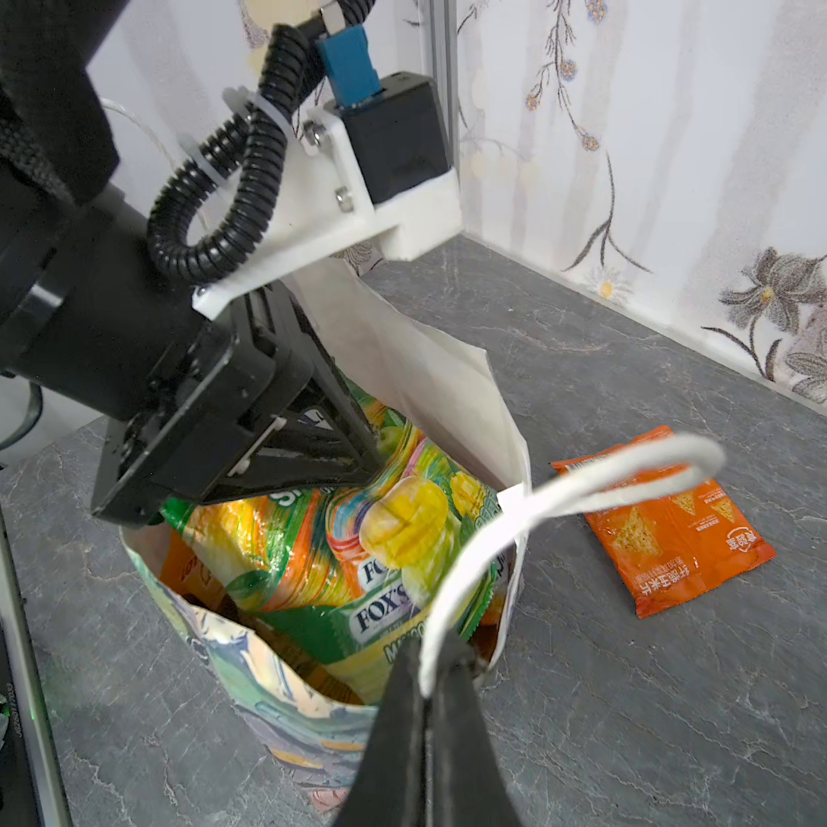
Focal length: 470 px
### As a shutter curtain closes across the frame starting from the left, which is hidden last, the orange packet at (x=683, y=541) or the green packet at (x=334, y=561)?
The orange packet.

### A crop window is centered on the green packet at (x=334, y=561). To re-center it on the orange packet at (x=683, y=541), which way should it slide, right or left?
Right.

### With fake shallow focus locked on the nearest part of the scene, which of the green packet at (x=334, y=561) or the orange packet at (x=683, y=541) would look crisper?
The green packet.

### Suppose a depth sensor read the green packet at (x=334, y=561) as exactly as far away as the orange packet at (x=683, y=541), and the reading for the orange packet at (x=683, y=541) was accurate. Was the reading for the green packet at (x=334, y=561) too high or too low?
Too high.

